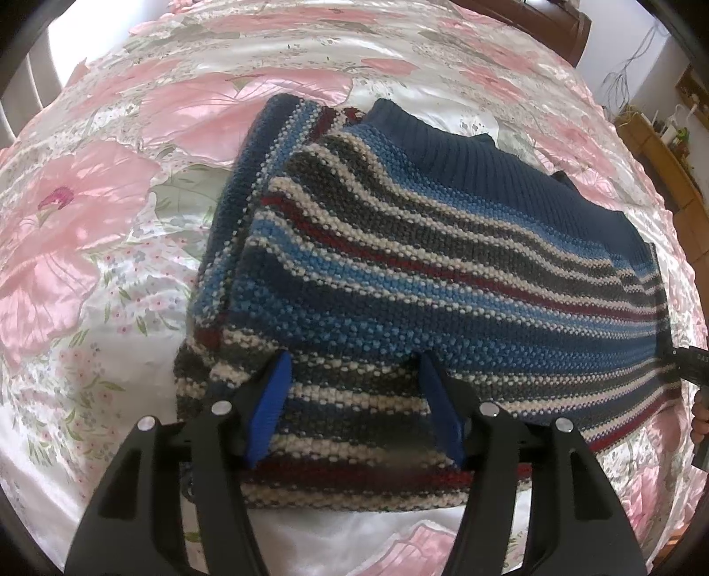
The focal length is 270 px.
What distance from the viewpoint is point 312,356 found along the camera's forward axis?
4.25 inches

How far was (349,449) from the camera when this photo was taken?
0.096 meters

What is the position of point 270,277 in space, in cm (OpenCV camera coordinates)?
(-3.5, -0.6, 10.9)

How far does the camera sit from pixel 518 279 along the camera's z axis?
14.4cm

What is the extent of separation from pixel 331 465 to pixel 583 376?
165 millimetres

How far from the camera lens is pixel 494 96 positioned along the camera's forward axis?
0.311 metres

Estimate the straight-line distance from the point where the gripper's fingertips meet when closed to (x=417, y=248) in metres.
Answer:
0.066

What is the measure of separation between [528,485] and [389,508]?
81 mm

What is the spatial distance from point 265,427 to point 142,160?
0.639ft

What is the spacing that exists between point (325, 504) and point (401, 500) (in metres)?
0.032

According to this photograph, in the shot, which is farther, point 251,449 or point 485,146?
point 485,146

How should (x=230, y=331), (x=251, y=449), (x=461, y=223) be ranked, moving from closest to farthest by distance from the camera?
(x=251, y=449) → (x=230, y=331) → (x=461, y=223)

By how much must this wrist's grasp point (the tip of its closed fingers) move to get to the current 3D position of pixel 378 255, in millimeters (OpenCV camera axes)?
(11, -53, 1)

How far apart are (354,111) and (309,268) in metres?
0.144

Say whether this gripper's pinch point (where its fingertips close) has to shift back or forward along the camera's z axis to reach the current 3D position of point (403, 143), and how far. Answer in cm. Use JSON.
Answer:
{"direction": "forward", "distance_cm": 2.9}

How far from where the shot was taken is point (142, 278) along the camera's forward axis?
108 millimetres

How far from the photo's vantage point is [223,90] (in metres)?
0.172

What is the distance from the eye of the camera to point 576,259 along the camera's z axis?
6.57 inches

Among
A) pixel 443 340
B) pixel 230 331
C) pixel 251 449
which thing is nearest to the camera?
pixel 251 449

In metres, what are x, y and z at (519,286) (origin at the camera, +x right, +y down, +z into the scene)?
(0.098, -0.003, 0.142)

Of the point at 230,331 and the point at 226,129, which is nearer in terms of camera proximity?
the point at 230,331

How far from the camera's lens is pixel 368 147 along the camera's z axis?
13.7cm

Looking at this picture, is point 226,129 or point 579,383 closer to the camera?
point 579,383

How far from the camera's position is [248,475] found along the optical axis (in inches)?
3.29

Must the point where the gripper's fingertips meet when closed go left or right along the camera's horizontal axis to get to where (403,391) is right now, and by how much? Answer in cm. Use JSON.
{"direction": "right", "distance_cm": 2.1}

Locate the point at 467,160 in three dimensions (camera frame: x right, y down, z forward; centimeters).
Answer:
(8.4, -9.9, 17.6)

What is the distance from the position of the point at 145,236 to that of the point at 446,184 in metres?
0.186
